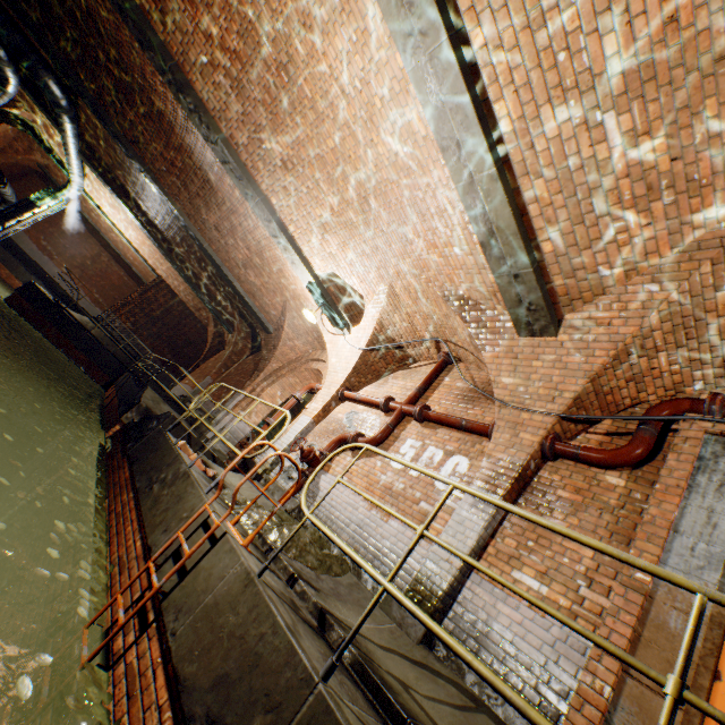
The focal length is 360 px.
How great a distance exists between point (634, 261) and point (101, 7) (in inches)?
421

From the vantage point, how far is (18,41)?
33.1 ft

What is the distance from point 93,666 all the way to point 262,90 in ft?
24.5

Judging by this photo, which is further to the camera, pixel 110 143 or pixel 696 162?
pixel 110 143

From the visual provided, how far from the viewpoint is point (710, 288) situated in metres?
3.66

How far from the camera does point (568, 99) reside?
3.33m

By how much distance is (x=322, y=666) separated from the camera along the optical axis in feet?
6.87

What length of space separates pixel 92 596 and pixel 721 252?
671 centimetres

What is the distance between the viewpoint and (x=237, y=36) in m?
5.55

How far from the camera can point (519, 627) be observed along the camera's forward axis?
352 centimetres

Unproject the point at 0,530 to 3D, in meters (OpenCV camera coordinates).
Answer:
(-8.13, 3.78, 8.14)

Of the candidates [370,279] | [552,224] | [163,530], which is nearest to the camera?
[163,530]

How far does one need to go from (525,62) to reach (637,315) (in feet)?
9.35

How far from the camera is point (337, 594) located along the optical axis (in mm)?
4023

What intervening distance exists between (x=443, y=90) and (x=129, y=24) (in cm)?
637

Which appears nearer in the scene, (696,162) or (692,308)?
(696,162)

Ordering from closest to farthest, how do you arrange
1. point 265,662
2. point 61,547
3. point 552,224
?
point 265,662 → point 552,224 → point 61,547

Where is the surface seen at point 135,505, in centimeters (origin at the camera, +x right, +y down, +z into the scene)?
(-304, 192, 485)

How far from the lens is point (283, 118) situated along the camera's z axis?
19.9 feet

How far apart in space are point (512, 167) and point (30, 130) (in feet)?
72.8

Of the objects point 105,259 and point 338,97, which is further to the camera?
point 105,259

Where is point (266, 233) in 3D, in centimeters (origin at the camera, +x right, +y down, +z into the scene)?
(-235, -316, 890)

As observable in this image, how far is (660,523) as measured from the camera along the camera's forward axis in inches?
135
